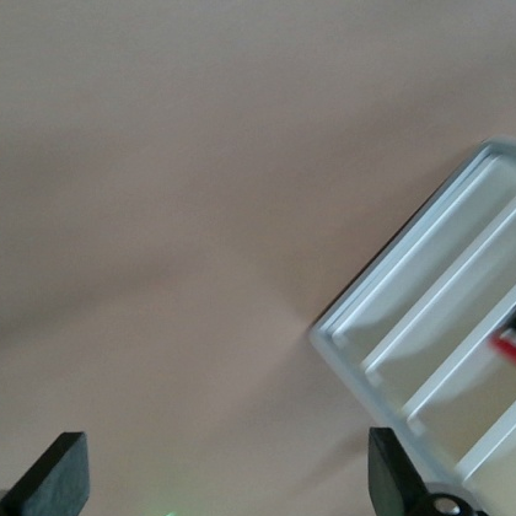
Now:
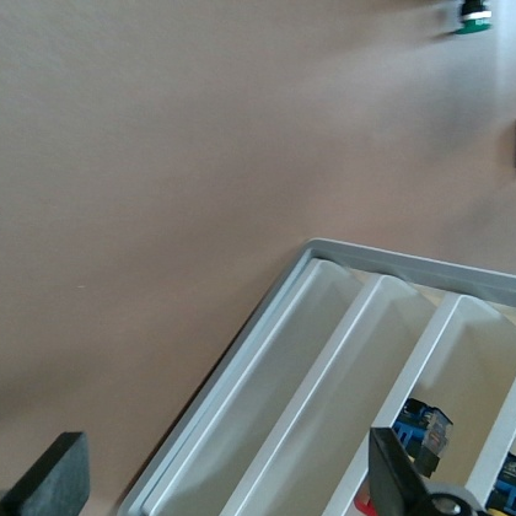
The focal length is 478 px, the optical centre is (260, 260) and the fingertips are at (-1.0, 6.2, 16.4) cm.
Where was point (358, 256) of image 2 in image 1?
out of view
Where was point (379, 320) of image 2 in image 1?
out of view
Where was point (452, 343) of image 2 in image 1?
out of view
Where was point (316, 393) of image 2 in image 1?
[474, 259]
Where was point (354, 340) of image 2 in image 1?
[515, 222]
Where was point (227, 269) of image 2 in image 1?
[413, 158]
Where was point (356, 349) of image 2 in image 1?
out of view
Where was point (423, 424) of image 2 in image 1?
out of view
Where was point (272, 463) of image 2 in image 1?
[433, 305]
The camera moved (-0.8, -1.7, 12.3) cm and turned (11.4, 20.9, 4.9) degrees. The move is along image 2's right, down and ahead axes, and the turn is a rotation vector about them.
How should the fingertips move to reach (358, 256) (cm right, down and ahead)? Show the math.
Same point in image 1: out of view, so can't triangulate
Estimated depth: about 39.8 cm
Right of the camera = (x - centre x) * depth / focal length = (358 - 260) * 39.8 / 478 = 8.2 cm
Down from the camera = (y - centre y) * depth / focal length = (256 - 260) * 39.8 / 478 = -0.3 cm
Offset = (right, down, depth) - fingertips = (8.2, -0.3, 39.8) - (-1.0, 6.2, 16.4) = (9.2, -6.5, 23.4) cm
If I closed now, would that point be between the fingertips? no
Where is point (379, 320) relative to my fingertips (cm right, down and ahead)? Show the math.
Same point in image 1: out of view, so can't triangulate
Estimated depth: about 38.5 cm
Right of the camera = (x - centre x) * depth / focal length = (379 - 260) * 38.5 / 478 = 9.6 cm
Down from the camera = (y - centre y) * depth / focal length = (320 - 260) * 38.5 / 478 = 4.8 cm
Offset = (right, down, depth) - fingertips = (9.6, 4.8, 38.5) - (-1.0, 6.2, 16.4) = (10.6, -1.4, 22.1) cm
If I closed now, would that point be between the fingertips? no
